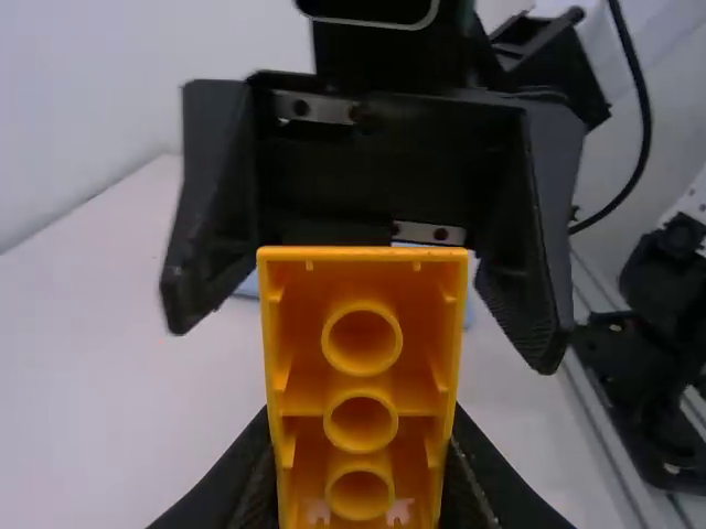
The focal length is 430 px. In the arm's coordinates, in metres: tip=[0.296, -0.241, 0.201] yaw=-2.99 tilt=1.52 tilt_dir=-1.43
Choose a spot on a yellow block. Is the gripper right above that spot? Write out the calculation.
Yellow block: pixel (364, 322)
Where the gripper would land: (364, 424)
Error right in the image ≈ -0.003 m
Error up in the image ≈ -0.002 m
Image right, in the arm's axes = (cos(yaw), sin(yaw)) = (cos(-2.99), sin(-2.99)) = (-0.989, -0.151)
Image up, in the arm's axes = (-sin(yaw), cos(yaw)) = (0.151, -0.989)
Move = error right × image right + error up × image up = -0.003 × (-0.989, -0.151) + (-0.002) × (0.151, -0.989) = (0.003, 0.002) m
Target = tip + move = (0.296, -0.241) + (0.003, 0.002) = (0.299, -0.239) m
Length of the move = √(0.003² + 0.002²) = 0.004 m
Lined up (within 0.02 m)? 0.004 < 0.02, so yes
